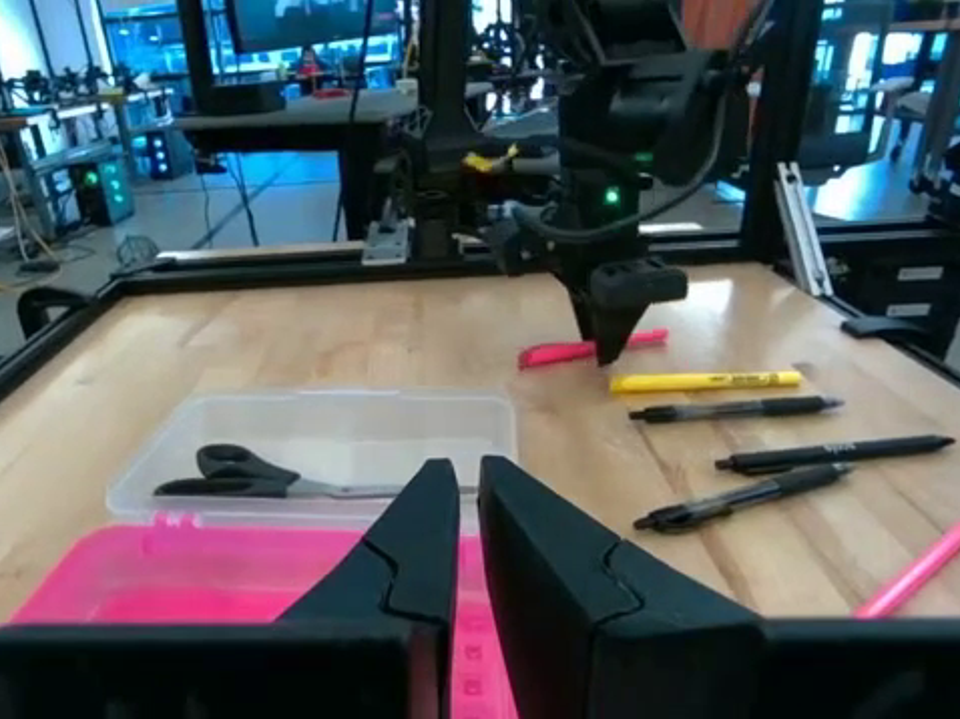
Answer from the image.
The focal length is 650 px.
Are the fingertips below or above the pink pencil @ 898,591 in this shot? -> above
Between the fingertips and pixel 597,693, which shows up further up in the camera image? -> the fingertips
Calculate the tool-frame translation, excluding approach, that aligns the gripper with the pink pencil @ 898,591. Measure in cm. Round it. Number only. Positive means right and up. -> [21, -14]
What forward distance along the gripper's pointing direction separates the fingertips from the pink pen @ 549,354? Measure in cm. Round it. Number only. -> 40
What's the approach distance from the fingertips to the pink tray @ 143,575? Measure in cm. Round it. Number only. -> 17
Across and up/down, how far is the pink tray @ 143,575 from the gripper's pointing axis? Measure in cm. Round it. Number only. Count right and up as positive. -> [-14, -15]
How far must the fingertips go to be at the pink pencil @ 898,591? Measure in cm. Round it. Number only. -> 29
